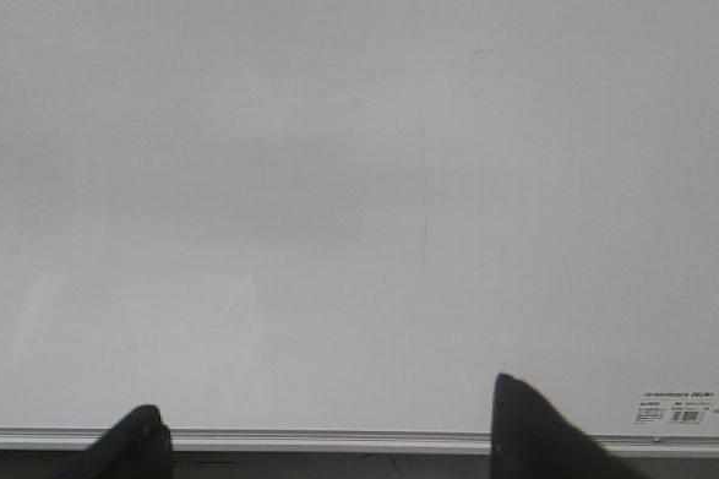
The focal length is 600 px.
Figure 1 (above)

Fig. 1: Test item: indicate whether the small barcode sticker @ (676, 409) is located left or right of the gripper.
Easy: right.
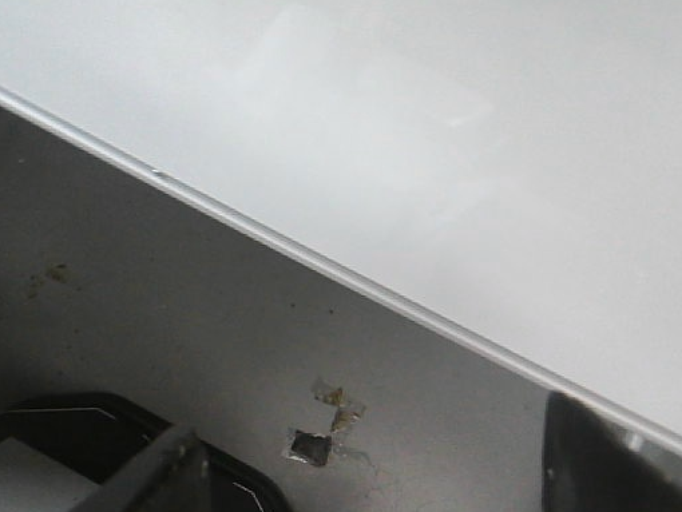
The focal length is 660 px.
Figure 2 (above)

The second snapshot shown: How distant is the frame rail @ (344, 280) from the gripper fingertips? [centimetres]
Something like 36.3 centimeters.
